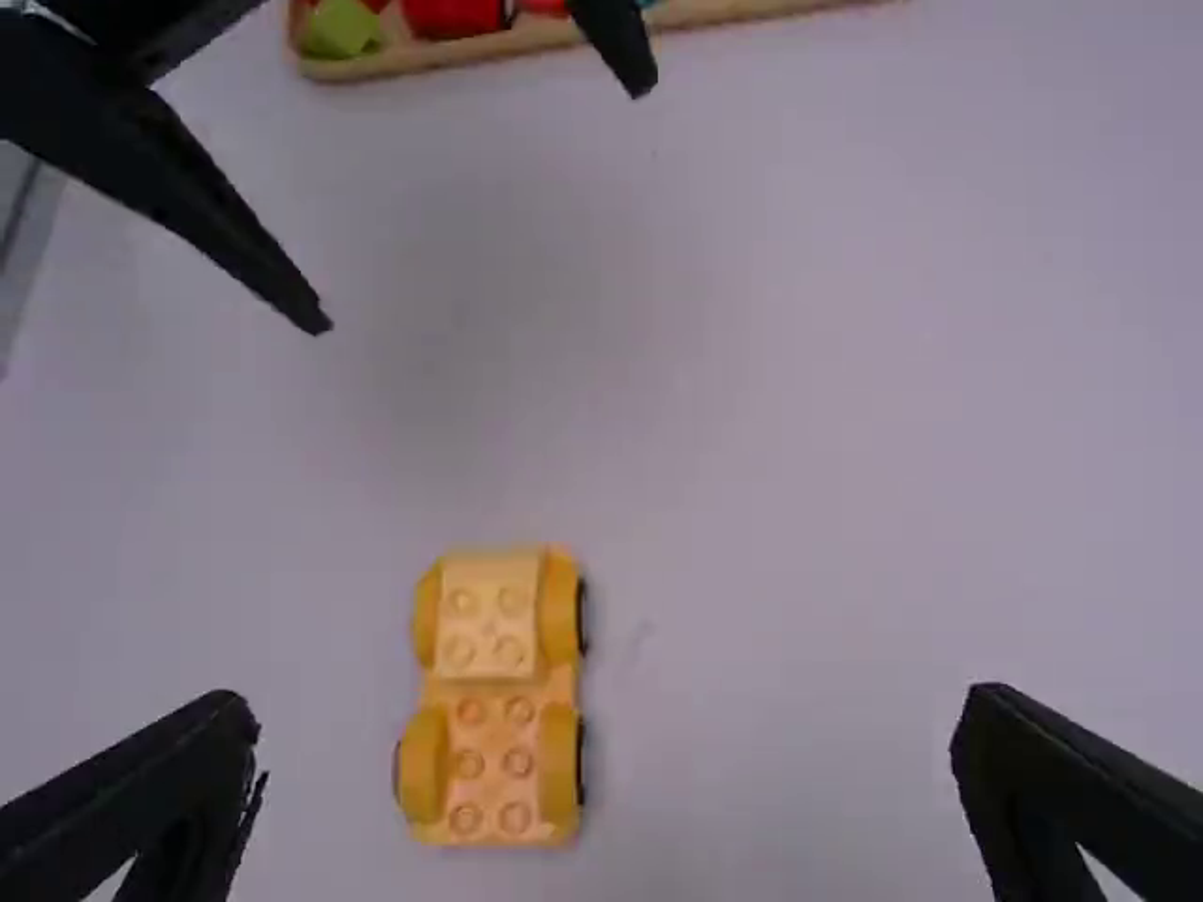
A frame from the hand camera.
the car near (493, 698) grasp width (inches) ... 2
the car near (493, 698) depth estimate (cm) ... 24
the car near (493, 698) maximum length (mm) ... 92
